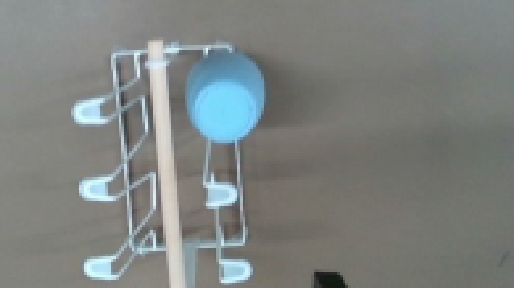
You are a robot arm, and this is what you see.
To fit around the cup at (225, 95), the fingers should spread 0.068 m.
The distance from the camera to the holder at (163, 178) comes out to 0.437 m.
